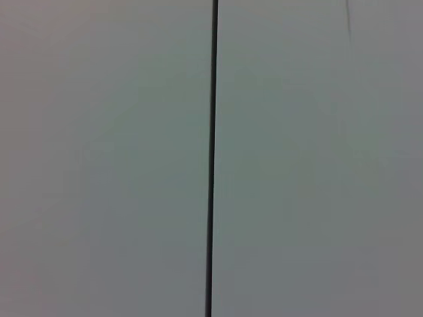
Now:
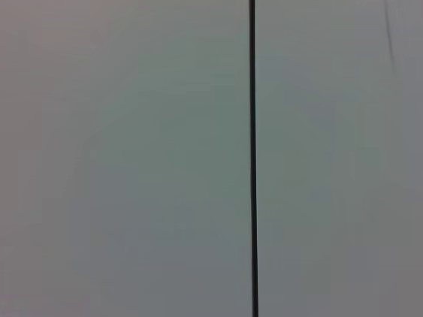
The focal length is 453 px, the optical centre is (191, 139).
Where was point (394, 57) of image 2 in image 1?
[351, 29]
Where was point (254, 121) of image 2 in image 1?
[214, 89]
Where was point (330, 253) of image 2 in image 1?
[283, 218]
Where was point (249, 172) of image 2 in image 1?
[208, 139]
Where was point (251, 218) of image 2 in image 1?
[208, 184]
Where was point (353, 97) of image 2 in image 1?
[310, 67]
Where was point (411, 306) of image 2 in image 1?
[358, 270]
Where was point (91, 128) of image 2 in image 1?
[51, 93]
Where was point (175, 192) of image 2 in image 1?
[134, 158]
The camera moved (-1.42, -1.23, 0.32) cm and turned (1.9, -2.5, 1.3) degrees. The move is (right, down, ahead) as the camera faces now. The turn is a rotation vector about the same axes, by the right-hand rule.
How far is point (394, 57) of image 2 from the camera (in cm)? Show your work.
Match in image 1: (351, 29)
Lens distortion: small
With the camera's turn undone = (351, 29) rotated by (-1.9, 2.5, -1.3) degrees = (370, 39)
Shift in x = 370 - 394 = -24 px
Pixels from centre = 370 - 191 = 179 px
Depth = (focal length · move right - pixels from centre · move ahead) / shift = (453 · (-1.42) - 179 · 0.32) / (-24) = (-643.26 - 57.28) / (-24) = -700.54 / (-24) = 29.2 cm
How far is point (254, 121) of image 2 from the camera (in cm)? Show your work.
Match in image 1: (214, 89)
Lens distortion: small
With the camera's turn undone = (214, 89) rotated by (-1.9, 2.5, -1.3) degrees = (233, 103)
Shift in x = 233 - 254 = -21 px
Pixels from centre = 233 - 191 = 42 px
Depth = (focal length · move right - pixels from centre · move ahead) / shift = (453 · (-1.42) - 42 · 0.32) / (-21) = (-643.26 - 13.44) / (-21) = -656.7 / (-21) = 31.3 cm
